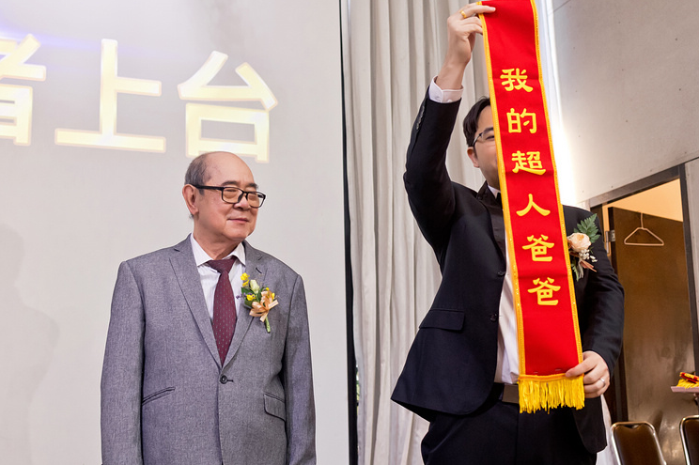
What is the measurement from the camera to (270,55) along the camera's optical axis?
397 cm

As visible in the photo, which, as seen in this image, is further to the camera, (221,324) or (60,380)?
(60,380)

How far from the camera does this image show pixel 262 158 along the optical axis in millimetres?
3874

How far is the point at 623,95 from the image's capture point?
4.50 metres

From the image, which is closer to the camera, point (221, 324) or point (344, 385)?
point (221, 324)

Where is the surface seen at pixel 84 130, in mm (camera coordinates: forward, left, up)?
(3588, 1228, 473)

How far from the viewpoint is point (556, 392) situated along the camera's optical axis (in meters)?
1.60

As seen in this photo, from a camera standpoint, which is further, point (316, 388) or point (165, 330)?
point (316, 388)

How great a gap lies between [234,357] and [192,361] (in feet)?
0.37

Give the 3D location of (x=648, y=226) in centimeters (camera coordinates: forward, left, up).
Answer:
(502, -202, 4)

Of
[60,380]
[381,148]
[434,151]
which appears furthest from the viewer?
[381,148]

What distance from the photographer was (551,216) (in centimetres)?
179

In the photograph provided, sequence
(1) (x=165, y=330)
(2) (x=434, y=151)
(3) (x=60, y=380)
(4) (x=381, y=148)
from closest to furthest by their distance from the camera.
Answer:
(2) (x=434, y=151) < (1) (x=165, y=330) < (3) (x=60, y=380) < (4) (x=381, y=148)

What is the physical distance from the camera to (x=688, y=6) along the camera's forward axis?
405 cm

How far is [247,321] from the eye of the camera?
2132 mm

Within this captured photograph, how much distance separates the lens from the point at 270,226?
12.5ft

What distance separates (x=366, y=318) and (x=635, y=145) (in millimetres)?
1878

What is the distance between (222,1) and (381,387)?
87.6 inches

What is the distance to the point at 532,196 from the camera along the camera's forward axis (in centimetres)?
179

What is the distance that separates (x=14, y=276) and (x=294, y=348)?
1.76 metres

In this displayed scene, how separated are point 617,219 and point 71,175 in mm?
3244

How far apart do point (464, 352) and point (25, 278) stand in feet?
7.83

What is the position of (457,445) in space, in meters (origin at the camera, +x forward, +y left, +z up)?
(1.67, -0.24, -0.48)
